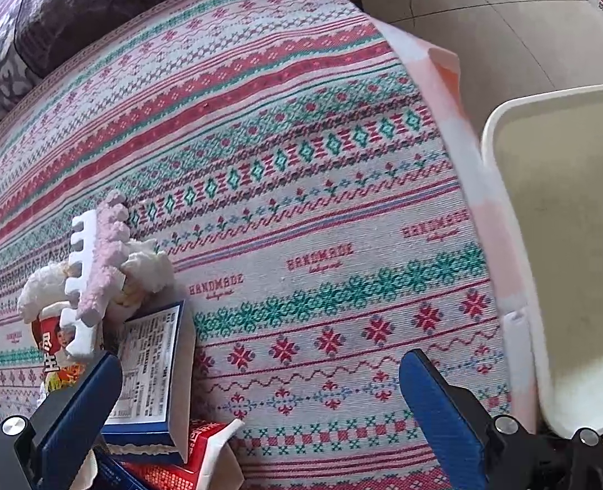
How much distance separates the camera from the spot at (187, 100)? roughly 250mm
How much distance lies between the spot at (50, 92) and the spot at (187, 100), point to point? roughly 276mm
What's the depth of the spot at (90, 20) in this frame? roughly 328mm
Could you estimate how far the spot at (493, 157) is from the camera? roughly 181mm
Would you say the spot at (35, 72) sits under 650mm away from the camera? yes
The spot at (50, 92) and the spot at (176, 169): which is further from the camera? the spot at (50, 92)
